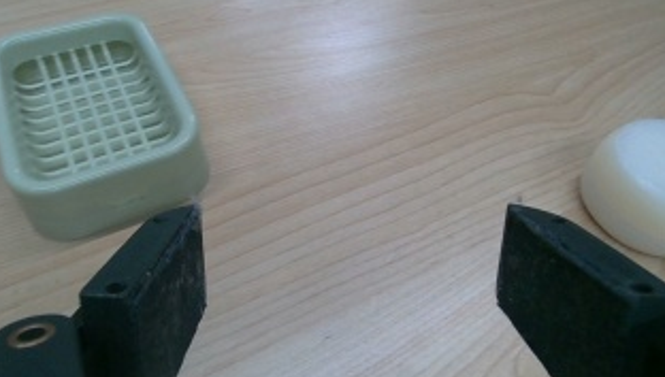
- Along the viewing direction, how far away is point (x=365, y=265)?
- 21.0 cm
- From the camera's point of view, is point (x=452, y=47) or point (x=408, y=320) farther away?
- point (x=452, y=47)
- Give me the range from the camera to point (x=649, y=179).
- 21.3 cm
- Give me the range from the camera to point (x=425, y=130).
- 27.0 cm
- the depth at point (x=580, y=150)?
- 27.2 cm
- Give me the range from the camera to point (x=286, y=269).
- 20.4 cm
